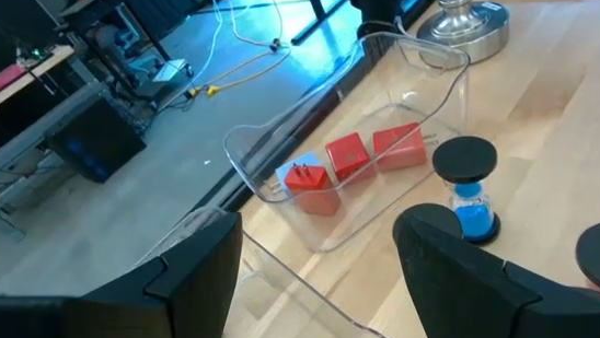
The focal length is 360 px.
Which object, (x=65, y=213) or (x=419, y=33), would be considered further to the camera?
(x=65, y=213)

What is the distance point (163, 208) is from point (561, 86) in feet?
6.499

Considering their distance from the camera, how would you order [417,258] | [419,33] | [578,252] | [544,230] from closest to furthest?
[417,258]
[578,252]
[544,230]
[419,33]

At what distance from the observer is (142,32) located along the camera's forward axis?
3.417 metres

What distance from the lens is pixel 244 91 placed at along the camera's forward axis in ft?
8.943

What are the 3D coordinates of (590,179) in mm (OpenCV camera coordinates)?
(268, 10, 335)

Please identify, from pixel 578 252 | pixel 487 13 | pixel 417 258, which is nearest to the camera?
pixel 417 258

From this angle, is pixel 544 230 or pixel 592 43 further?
pixel 592 43

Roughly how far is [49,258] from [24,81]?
1188mm

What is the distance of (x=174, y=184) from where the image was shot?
2.164m

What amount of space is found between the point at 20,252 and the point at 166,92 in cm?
176.9

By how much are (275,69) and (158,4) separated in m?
2.416

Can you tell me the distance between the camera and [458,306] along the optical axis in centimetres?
7.6

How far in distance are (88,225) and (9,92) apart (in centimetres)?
103.5

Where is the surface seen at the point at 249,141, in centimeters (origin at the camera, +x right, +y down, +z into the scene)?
(-6.9, -3.7, 47.2)

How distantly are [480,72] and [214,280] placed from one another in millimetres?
524

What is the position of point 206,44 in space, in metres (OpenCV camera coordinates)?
(-1.037, -1.378, 3.858)

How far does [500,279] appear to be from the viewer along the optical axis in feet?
0.222

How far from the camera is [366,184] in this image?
0.420 metres

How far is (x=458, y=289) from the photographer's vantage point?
0.076m

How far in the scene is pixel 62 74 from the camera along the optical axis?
2498mm

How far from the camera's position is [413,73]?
515mm

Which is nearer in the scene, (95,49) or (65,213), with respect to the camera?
(65,213)
